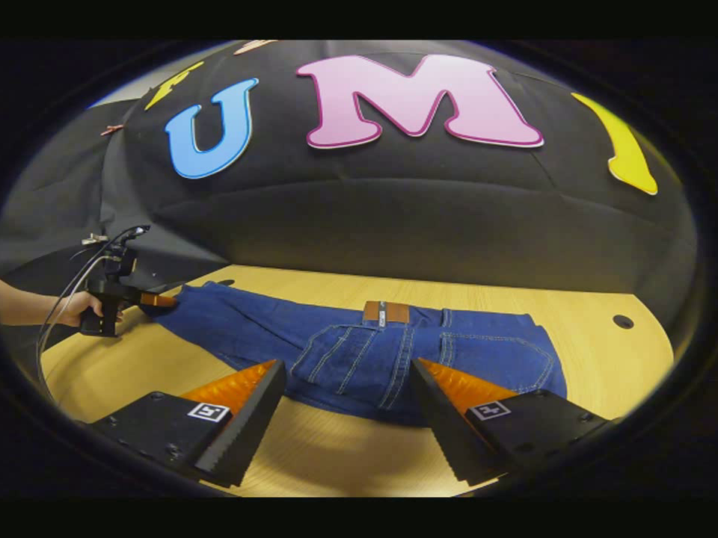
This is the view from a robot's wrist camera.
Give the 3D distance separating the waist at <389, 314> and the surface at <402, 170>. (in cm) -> 28.0
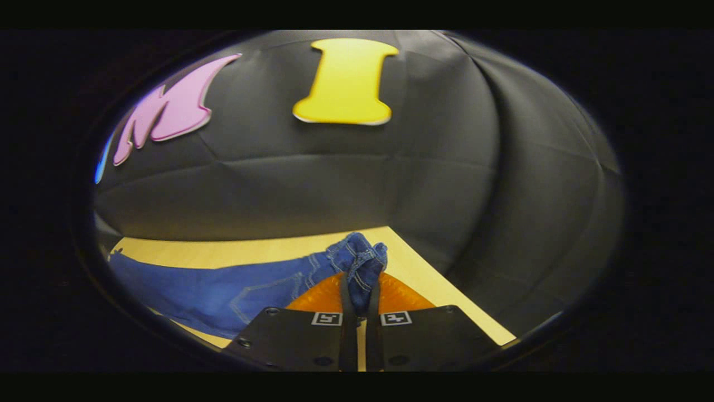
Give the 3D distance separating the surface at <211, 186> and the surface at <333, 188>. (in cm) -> 22.0
